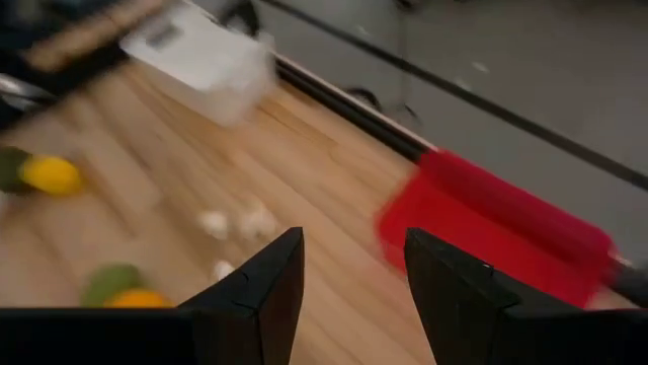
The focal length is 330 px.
<question>Answer down or up: on screen, which way is the small whitish bulb at (215, 223) from the green fruit at (115, 278)?</question>
<answer>up</answer>
<question>one word, left or right: which side of the small whitish bulb at (215, 223) is the green fruit at (115, 278) on in the picture?</question>
<answer>left</answer>
